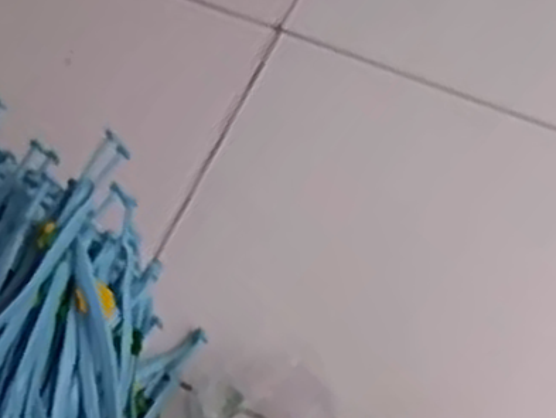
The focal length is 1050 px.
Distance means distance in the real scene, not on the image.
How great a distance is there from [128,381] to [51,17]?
381mm

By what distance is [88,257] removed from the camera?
2.270ft

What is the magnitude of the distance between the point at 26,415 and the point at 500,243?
1.574 ft

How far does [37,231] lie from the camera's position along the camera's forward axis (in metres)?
0.674

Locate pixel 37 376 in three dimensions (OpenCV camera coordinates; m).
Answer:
(-0.158, 0.109, 0.669)

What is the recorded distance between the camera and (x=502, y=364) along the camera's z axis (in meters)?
0.923

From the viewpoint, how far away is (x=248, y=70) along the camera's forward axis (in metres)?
0.967

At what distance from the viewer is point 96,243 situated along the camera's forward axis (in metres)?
0.724

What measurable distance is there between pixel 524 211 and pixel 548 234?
0.100 ft

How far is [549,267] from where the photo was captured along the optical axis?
3.075 ft

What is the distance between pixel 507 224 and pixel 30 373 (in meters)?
0.481

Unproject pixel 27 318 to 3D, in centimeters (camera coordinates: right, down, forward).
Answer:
(-16.1, 7.0, 65.9)

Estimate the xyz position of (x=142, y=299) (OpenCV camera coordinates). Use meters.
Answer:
(-0.099, 0.066, 0.756)

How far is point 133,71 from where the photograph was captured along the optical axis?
92.3 centimetres

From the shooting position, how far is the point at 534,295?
0.933 metres

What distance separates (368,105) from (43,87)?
308mm

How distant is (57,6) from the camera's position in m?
0.953
